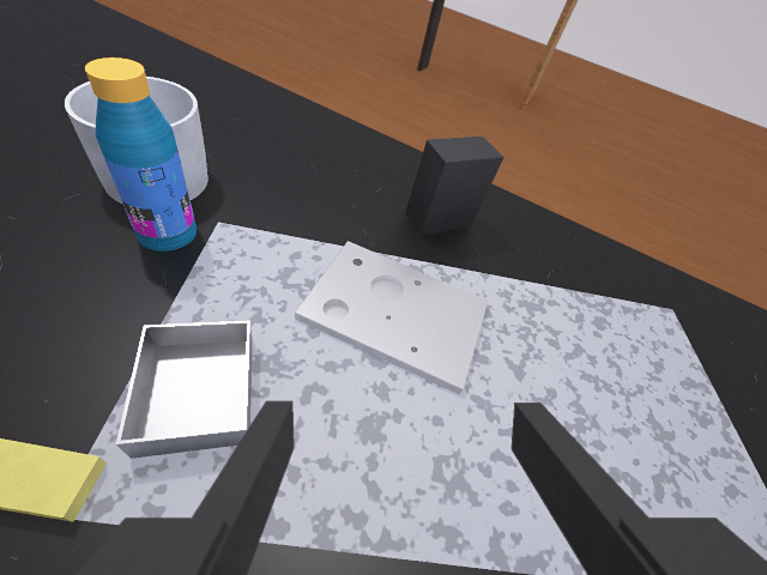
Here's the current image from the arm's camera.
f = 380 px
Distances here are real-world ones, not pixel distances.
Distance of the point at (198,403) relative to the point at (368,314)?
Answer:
130 millimeters
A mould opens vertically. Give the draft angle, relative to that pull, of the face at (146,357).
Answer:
1 degree
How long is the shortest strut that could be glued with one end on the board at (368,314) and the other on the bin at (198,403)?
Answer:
34 millimeters
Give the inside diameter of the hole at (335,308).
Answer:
20 millimeters
